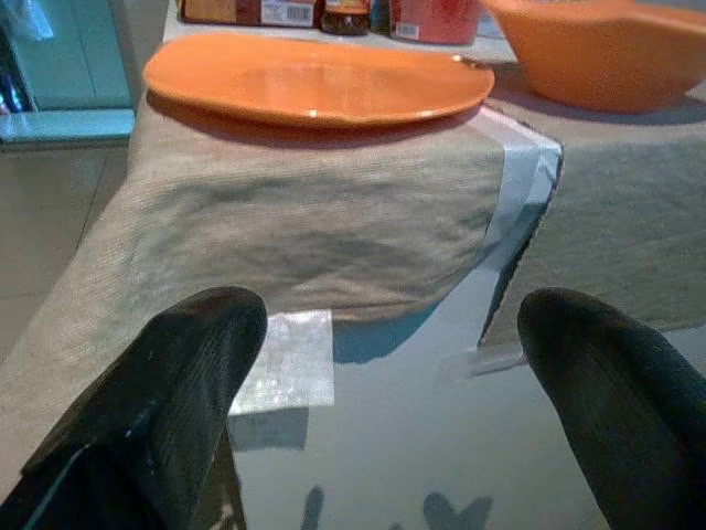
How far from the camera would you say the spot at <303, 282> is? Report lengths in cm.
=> 24.0 centimetres
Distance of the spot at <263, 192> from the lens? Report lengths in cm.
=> 20.7 centimetres
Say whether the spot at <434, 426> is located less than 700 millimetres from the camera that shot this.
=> yes
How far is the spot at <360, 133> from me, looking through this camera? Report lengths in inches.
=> 9.2 inches
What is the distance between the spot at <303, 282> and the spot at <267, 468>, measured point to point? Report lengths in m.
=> 0.212 metres
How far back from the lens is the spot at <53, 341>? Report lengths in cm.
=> 18.6 centimetres
